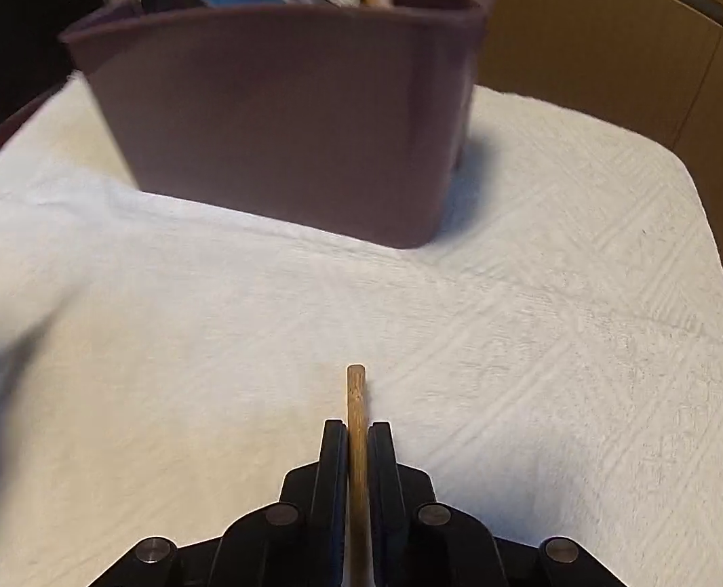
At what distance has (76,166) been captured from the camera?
0.779ft

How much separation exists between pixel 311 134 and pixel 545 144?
0.160 m

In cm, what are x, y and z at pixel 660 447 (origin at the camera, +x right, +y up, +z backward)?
(12.0, -5.9, -12.7)

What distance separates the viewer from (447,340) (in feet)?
0.515

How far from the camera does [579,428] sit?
0.442 feet

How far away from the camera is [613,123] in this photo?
51.1cm

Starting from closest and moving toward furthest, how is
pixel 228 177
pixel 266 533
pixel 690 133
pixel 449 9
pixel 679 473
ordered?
pixel 266 533
pixel 679 473
pixel 449 9
pixel 228 177
pixel 690 133

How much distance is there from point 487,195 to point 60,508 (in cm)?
24.1

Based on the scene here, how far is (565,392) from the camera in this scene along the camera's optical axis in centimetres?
14.3

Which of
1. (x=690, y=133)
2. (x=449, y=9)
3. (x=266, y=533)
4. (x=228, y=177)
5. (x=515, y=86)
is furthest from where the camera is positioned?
(x=515, y=86)

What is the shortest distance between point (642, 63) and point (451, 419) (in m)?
0.577

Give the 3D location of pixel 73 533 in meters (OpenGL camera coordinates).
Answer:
(-0.110, -0.089, -0.111)

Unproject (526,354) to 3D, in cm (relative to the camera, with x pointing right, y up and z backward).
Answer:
(6.4, -2.3, -15.3)

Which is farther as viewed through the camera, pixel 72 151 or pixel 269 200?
pixel 72 151

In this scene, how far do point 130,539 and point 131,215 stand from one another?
16.5cm

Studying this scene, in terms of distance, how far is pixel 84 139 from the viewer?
0.259 m

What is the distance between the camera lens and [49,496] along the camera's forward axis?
118 millimetres

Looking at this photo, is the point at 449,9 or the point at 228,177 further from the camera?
the point at 228,177

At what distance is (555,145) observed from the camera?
231 millimetres

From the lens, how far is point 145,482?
0.125 metres

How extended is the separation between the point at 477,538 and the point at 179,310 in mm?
146

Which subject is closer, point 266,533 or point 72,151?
point 266,533

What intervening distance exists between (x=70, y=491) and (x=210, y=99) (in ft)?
0.539
